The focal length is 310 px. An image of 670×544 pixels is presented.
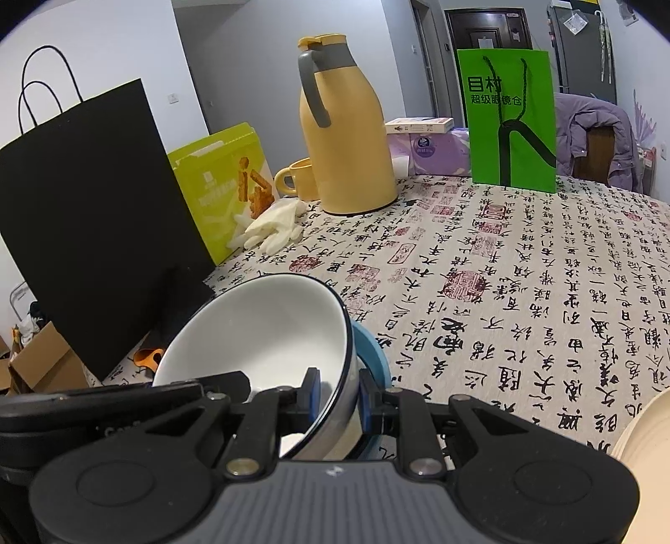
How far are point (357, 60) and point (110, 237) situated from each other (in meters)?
2.889

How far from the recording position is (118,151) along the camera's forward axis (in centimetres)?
29.4

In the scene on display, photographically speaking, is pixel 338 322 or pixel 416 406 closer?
pixel 416 406

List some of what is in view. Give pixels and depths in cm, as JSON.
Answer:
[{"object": "green bag", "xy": [511, 121], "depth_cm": 42.3}, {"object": "yellow flask", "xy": [348, 142], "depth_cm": 44.3}, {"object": "black bag", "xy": [96, 217], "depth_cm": 29.2}]

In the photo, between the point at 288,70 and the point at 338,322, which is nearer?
the point at 338,322

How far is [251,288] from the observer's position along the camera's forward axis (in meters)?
0.168

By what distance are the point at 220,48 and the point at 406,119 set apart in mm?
3735

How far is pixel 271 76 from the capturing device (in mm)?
2701

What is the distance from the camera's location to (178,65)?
1.837 metres

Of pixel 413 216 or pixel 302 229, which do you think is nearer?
pixel 413 216

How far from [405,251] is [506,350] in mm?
192

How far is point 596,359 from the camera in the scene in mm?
198

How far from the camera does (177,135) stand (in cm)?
210.0

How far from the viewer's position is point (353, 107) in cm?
41.1

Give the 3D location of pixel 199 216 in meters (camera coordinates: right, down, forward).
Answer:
(-0.211, -0.133, 0.437)

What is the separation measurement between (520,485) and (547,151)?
0.597 m

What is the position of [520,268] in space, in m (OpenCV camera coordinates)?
(0.215, -0.040, 0.316)

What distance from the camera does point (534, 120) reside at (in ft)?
1.303
